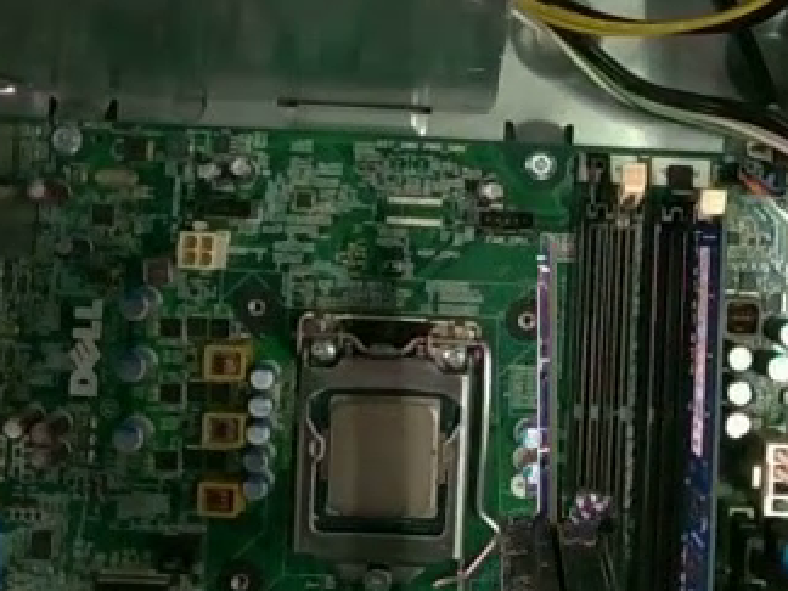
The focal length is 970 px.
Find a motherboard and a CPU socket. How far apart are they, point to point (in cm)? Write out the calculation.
Motherboard: pixel (280, 366), depth ≈ 26.5 cm
CPU socket: pixel (387, 426), depth ≈ 25.9 cm
Gap in the image plane ≈ 3.4 cm
Depth gap = 26.5 - 25.9 = 0.6 cm
Total distance = sqrt(gap in the image plane^2 + depth gap^2) = sqrt(3.4^2 + 0.6^2) = 3.5 cm
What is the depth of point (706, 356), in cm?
24.8
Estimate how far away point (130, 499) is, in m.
0.263
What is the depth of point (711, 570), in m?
0.239
